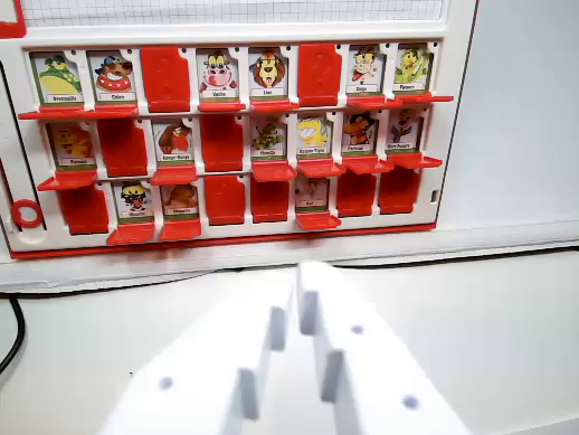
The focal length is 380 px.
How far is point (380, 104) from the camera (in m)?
0.250
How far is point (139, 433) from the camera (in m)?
0.055
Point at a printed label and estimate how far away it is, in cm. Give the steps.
Pixel: (55, 73)
Opposite edges: (35, 83), (77, 73)
Apparent size = sqrt((77 - 35)^2 + (83 - 73)^2) = 43 px
Physical size: about 2.5 cm
Distance from the camera = focal length * physical size / apparent size = 380 * 2.5 / 43 = 22.1 cm
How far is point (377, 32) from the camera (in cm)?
24.1
